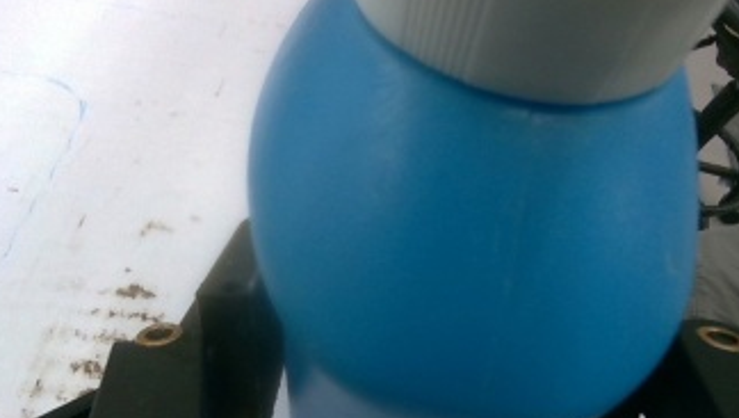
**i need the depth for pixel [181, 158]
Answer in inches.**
9.9 in.

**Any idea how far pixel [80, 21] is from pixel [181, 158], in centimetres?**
13.0 cm.

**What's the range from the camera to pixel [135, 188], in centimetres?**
23.7 cm.

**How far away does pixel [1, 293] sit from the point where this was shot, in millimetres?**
199 mm.

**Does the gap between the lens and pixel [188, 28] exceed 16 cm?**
Yes.

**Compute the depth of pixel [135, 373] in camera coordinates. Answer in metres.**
0.063 m.

